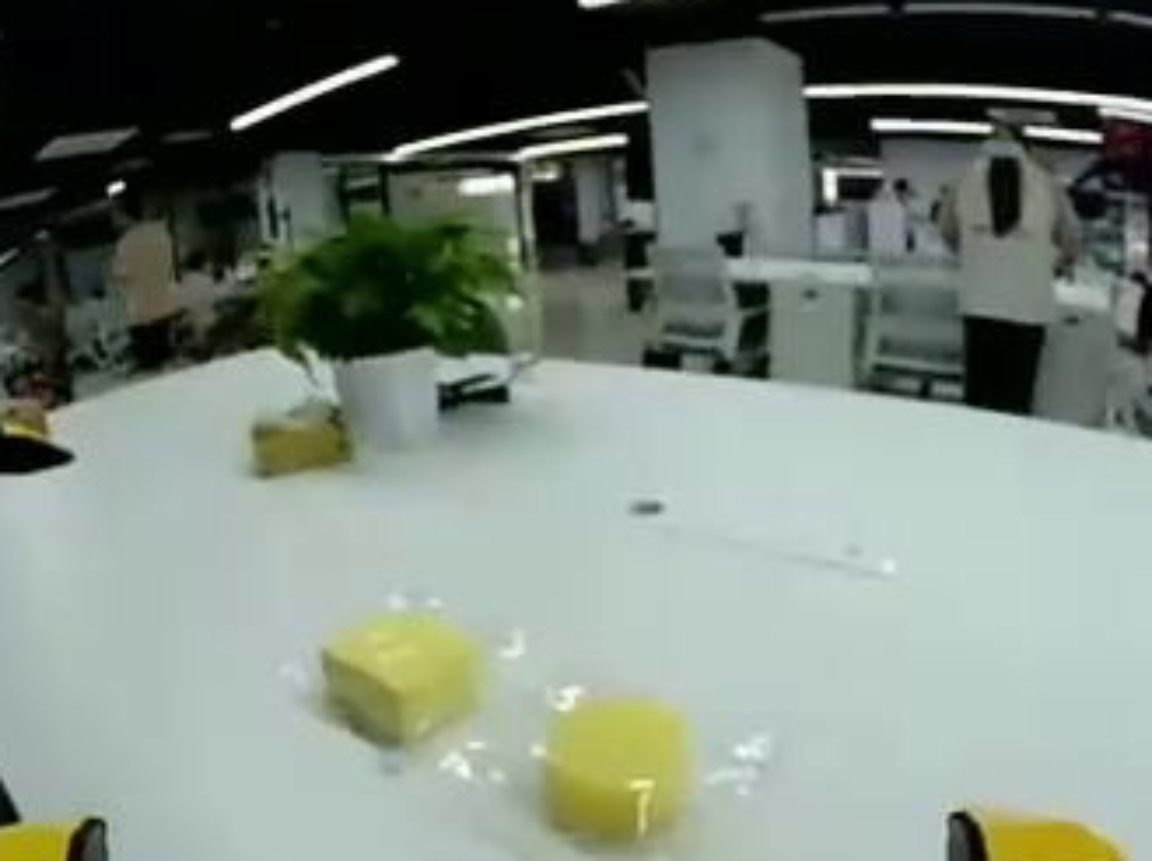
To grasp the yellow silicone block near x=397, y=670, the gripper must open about 3.8 inches.
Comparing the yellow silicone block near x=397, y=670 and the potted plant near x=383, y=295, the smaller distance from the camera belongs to the yellow silicone block.
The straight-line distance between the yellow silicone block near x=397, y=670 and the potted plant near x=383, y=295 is 24.1 inches.
